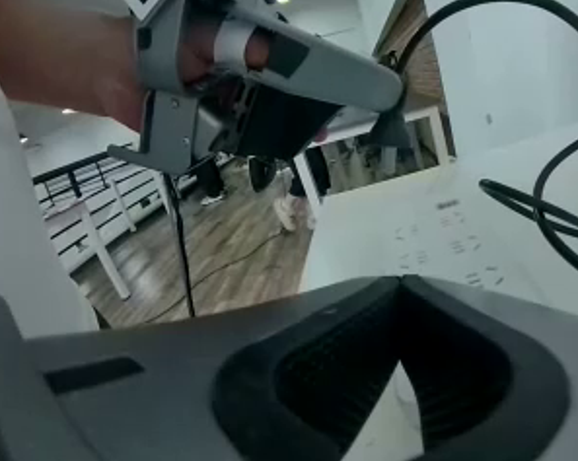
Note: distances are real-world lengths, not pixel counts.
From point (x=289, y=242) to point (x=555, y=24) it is 2120 millimetres.
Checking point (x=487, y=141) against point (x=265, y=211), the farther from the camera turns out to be point (x=265, y=211).
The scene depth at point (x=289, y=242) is 2329 millimetres.
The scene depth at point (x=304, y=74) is 138 millimetres.
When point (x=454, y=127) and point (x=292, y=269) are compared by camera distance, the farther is point (x=292, y=269).
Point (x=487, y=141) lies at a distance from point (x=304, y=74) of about 778 millimetres.
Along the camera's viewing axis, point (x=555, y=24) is 369 millimetres out.
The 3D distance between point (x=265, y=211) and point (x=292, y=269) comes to 1292 millimetres.
